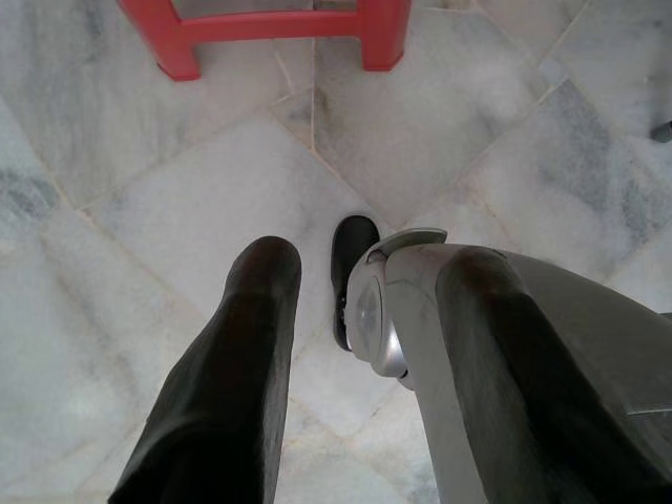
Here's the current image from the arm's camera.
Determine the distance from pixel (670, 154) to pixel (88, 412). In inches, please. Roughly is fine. 38 inches
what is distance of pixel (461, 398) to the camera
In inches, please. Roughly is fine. 4 inches
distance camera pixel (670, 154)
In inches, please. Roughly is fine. 25 inches
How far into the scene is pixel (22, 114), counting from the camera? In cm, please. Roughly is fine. 60 centimetres
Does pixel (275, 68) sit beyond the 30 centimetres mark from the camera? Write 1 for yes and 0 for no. 1
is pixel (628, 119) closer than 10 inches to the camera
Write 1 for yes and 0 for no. 0
